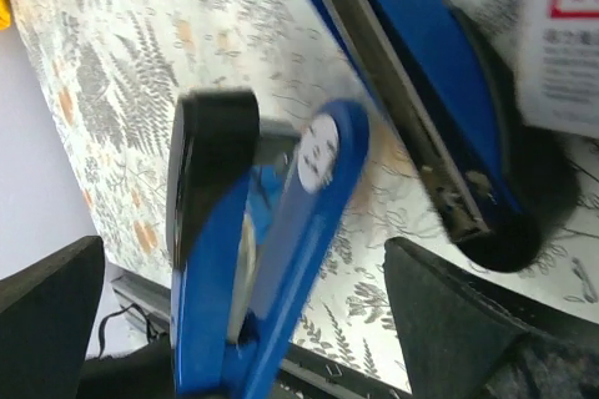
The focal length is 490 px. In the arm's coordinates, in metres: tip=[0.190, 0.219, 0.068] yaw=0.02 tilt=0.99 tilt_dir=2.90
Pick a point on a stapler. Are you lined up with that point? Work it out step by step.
Stapler: pixel (496, 175)
Where the gripper would land if lowered vertically: (334, 208)
Error right in the picture ≈ 0.047 m
Error up in the picture ≈ 0.040 m
Picture right, in the arm's axes = (cos(yaw), sin(yaw)) = (cos(0.02), sin(0.02)) = (1.000, 0.020)
Picture up, in the arm's axes = (-sin(yaw), cos(yaw)) = (-0.020, 1.000)
Move = error right × picture right + error up × picture up = 0.047 × (1.000, 0.020) + 0.040 × (-0.020, 1.000) = (0.046, 0.041) m
New position = tip + move = (0.190, 0.219) + (0.046, 0.041) = (0.236, 0.260) m
Length of the move = √(0.046² + 0.041²) = 0.062 m
Lined up (within 0.02 m)? 0.062 ≥ 0.02, so no
